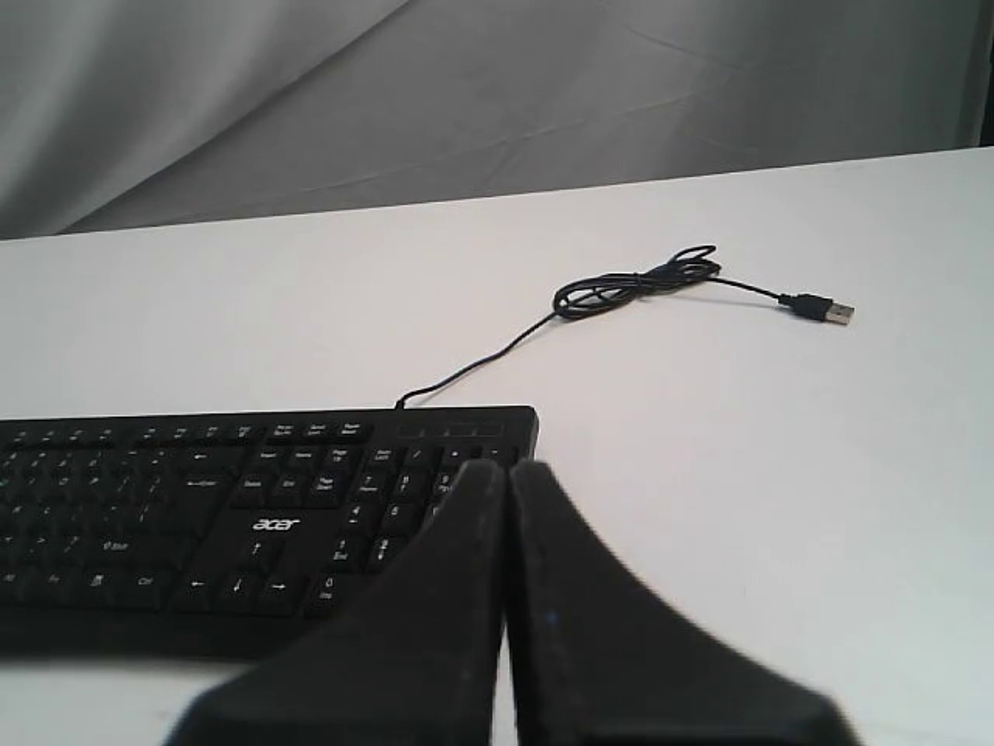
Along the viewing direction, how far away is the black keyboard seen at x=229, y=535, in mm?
Approximately 360 millimeters.

